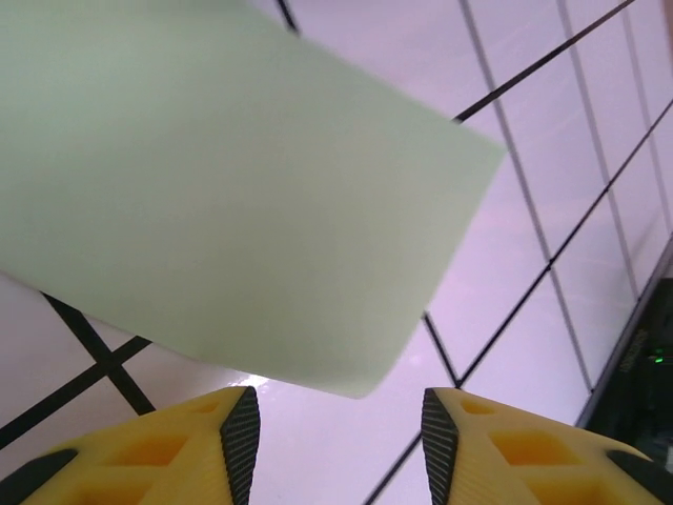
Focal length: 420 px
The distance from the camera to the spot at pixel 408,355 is 7 inches.
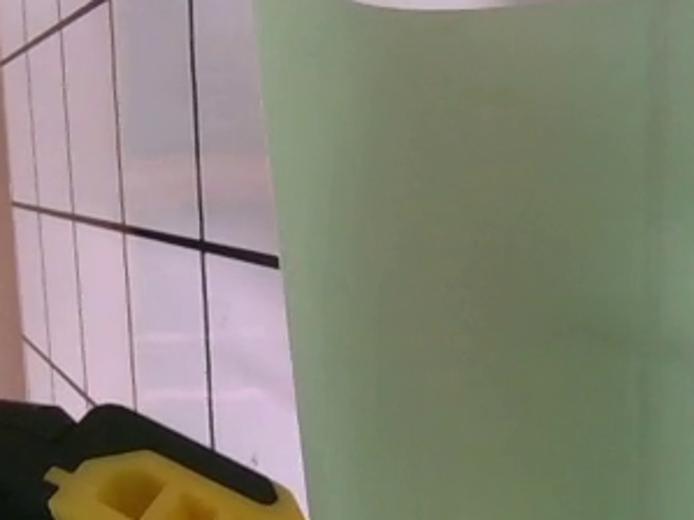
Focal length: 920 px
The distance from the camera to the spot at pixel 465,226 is 7 inches.
